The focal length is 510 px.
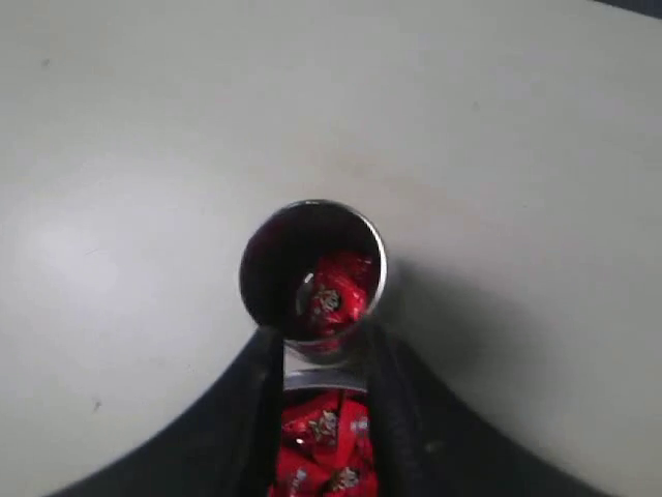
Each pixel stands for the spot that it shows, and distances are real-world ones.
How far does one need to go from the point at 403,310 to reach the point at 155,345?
5.82 inches

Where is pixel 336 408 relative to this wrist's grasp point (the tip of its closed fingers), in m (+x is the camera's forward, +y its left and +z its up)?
(0.123, -0.004, -0.055)

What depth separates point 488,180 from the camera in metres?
0.297

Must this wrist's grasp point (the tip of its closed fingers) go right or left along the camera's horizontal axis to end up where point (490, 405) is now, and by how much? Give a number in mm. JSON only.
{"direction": "right", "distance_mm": 81}

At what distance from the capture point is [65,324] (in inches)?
12.65

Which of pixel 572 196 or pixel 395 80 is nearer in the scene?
pixel 572 196

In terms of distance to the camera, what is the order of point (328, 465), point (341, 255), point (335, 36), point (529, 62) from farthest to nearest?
1. point (335, 36)
2. point (529, 62)
3. point (341, 255)
4. point (328, 465)

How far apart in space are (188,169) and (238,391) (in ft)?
0.916

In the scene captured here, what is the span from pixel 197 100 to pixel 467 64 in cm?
18.7

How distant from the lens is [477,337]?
268mm

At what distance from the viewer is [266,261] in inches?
9.50

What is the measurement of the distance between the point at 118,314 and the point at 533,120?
0.909 feet

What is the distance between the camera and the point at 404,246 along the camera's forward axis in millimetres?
294

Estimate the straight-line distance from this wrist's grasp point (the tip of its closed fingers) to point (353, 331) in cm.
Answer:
9.3

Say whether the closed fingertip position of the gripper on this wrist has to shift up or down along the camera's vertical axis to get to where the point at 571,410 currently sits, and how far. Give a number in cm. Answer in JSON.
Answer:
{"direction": "down", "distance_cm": 5.7}

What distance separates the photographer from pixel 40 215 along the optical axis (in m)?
0.357

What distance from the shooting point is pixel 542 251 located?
27.6 centimetres

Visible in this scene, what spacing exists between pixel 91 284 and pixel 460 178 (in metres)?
0.240

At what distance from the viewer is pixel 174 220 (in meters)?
0.333

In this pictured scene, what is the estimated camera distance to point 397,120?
32.4 cm

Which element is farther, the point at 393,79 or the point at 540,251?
the point at 393,79

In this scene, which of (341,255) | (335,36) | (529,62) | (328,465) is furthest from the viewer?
(335,36)

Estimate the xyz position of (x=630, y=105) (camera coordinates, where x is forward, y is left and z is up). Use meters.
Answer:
(0.295, -0.173, 0.069)

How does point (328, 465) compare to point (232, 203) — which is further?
point (232, 203)

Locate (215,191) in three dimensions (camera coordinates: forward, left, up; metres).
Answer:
(0.334, 0.074, 0.023)

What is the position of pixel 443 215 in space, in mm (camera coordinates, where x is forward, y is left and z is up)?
(295, -66, 6)

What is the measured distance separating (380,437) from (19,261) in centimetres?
32.9
